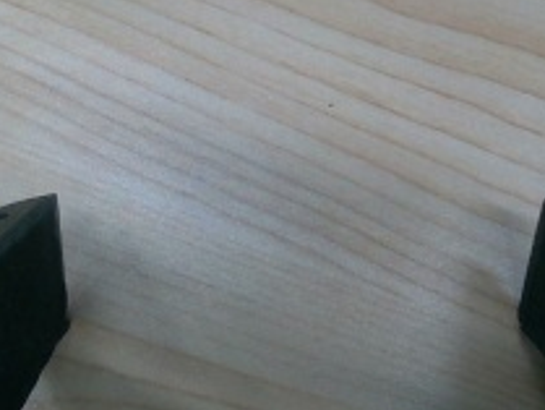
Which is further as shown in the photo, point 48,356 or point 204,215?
point 204,215

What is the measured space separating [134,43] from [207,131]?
3.0cm

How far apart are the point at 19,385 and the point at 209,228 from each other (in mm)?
46

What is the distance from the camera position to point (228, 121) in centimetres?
12.0

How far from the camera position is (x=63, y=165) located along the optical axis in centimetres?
11.3

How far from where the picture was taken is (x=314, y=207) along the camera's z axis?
0.111m

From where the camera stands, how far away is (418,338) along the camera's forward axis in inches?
3.96

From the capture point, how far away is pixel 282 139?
11.8 centimetres

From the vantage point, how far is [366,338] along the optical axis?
0.328ft

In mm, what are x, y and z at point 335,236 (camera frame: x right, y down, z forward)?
(12, 6, 109)

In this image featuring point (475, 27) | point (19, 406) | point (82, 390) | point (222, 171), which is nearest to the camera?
point (19, 406)

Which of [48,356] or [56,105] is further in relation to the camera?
[56,105]

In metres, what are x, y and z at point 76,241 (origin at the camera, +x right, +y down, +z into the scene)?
(-0.037, 0.007, 0.106)

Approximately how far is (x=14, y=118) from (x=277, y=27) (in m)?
0.063

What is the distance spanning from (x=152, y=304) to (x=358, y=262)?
3.9cm

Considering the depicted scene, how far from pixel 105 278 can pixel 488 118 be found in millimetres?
85

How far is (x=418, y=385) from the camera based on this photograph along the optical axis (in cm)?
9.7

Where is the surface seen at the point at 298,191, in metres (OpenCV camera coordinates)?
(0.005, -0.003, 0.113)

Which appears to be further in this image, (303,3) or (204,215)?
(303,3)

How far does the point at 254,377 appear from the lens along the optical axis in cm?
9.6

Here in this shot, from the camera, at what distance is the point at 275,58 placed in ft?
0.421

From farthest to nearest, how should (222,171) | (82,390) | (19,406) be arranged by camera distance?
(222,171) → (82,390) → (19,406)

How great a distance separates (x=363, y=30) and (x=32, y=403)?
104mm
